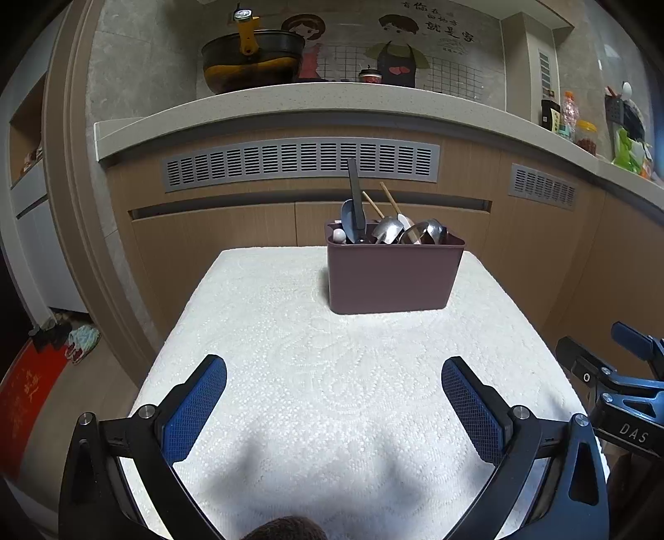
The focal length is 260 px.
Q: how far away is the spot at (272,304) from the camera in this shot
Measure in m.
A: Looks like 0.368 m.
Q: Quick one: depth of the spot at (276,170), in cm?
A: Its depth is about 45.9 cm.
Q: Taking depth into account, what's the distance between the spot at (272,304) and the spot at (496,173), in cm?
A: About 53.7 cm apart.
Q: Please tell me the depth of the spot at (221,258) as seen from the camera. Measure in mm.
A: The depth is 493 mm.
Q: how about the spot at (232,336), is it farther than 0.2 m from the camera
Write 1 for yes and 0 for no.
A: 1
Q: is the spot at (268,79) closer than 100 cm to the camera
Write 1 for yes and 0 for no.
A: 1
